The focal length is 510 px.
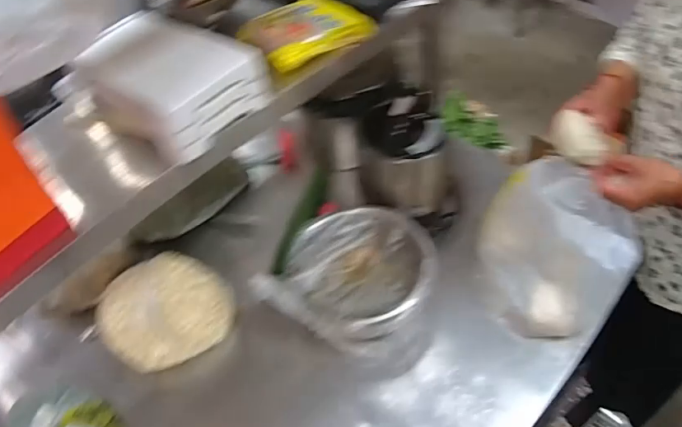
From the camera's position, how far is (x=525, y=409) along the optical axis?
61.7 cm

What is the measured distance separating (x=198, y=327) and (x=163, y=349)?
60mm

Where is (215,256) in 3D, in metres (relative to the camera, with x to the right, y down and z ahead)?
(-0.202, 0.069, 0.802)

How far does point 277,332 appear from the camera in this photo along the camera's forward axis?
28.08 inches

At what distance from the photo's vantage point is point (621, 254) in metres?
0.594

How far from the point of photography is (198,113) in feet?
1.678

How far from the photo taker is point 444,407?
2.047ft

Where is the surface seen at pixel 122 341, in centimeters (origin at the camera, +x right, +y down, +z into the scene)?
(-30.4, 18.2, 65.0)

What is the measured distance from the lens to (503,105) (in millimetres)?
2087

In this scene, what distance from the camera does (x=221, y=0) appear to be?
69.0 cm

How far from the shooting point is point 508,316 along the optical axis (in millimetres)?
689

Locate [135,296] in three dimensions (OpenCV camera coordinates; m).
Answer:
(-0.287, 0.116, 0.664)

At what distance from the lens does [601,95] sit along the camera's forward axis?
2.127 feet

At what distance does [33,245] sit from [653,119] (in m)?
0.826
